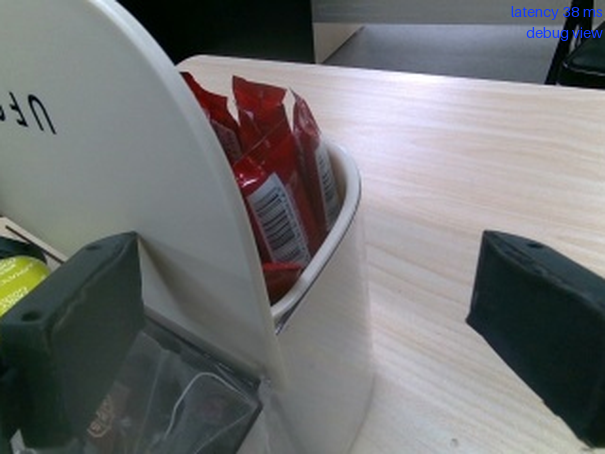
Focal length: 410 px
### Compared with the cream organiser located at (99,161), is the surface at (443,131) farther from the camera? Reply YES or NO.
YES.

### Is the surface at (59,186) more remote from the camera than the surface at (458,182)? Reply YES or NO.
NO.

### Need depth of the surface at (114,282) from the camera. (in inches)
3.0 inches.

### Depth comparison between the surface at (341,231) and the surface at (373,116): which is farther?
The surface at (373,116).

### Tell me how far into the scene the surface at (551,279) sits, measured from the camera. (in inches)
3.0 inches.

